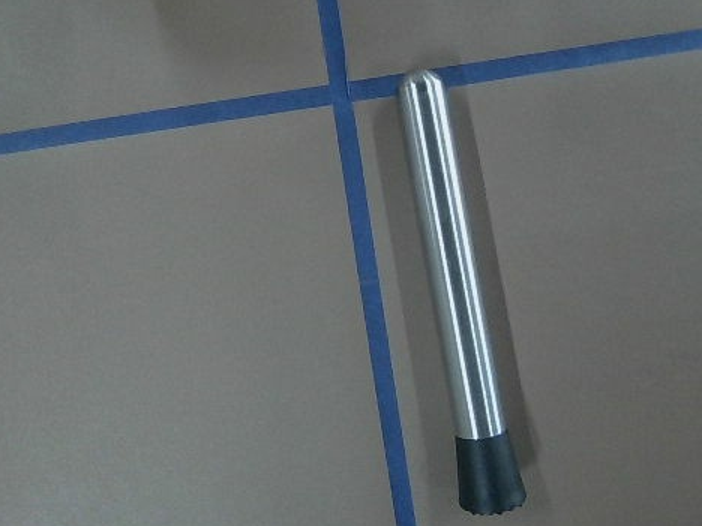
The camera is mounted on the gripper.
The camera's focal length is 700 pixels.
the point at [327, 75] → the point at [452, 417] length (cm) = 18
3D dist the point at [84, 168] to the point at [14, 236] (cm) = 5
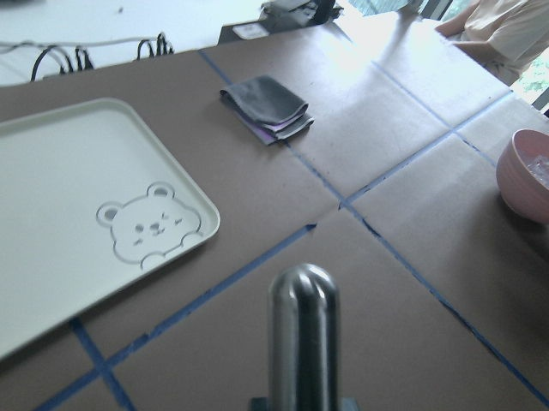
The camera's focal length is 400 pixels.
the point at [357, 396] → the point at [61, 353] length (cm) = 30
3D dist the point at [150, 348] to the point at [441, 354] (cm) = 35
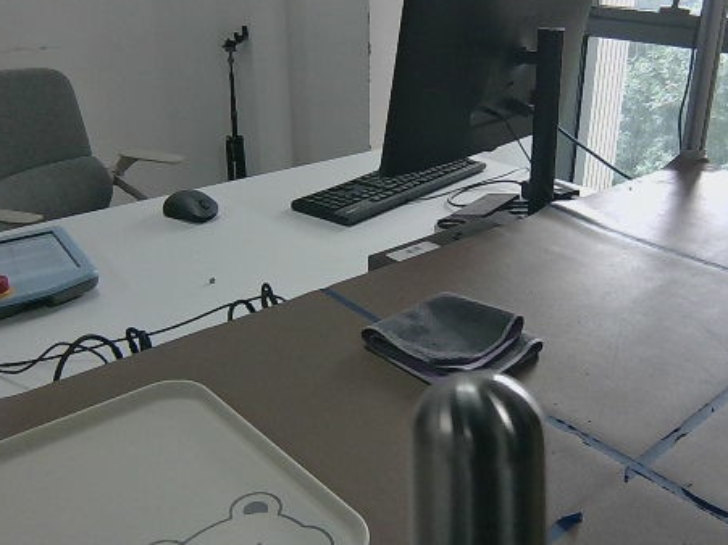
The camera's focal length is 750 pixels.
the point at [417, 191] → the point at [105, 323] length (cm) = 64
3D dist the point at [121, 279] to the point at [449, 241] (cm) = 47
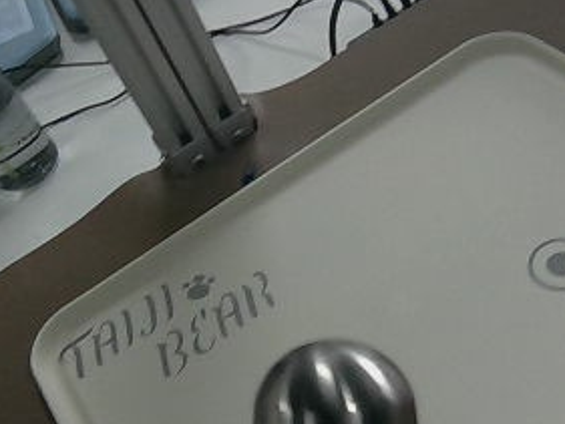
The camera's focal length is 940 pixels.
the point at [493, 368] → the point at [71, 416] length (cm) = 22
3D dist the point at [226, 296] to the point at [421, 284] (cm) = 11
